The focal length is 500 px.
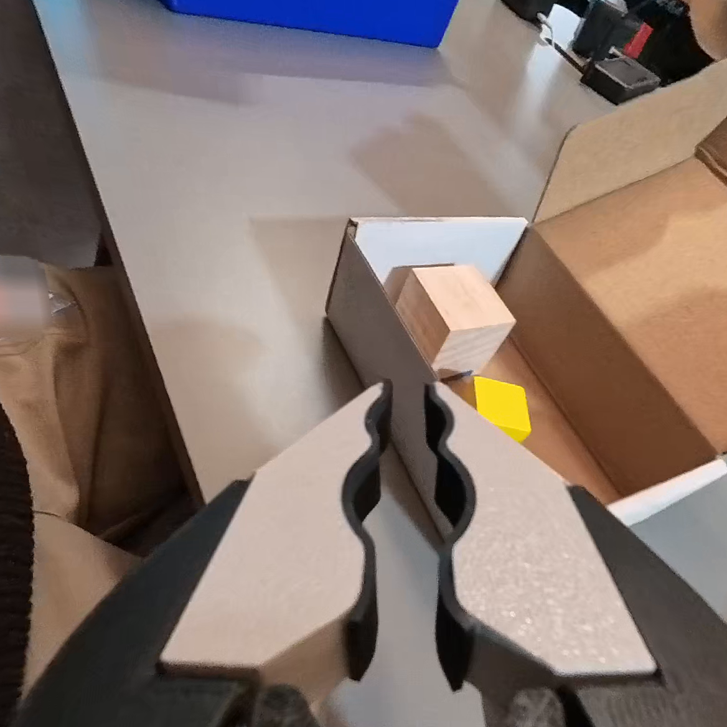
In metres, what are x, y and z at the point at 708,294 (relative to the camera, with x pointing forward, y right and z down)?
(0.227, 0.163, -0.030)

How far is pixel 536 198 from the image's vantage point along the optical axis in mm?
410

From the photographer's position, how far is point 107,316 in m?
0.332

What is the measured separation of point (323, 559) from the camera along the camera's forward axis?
0.076 metres

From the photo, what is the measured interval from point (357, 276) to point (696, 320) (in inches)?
6.13

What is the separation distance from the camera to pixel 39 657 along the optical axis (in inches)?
7.83

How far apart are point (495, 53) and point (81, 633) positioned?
2.260ft

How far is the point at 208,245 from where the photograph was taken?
27.1 centimetres

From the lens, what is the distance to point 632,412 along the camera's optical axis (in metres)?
0.220

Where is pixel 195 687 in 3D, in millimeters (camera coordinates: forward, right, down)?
(59, -20, 40)

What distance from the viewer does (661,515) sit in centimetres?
22.8

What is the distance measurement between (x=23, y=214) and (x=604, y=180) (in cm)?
77.1

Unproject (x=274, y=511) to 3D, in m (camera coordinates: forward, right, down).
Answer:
(0.086, -0.015, 0.027)

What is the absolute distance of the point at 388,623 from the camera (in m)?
0.166

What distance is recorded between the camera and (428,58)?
53.3 cm
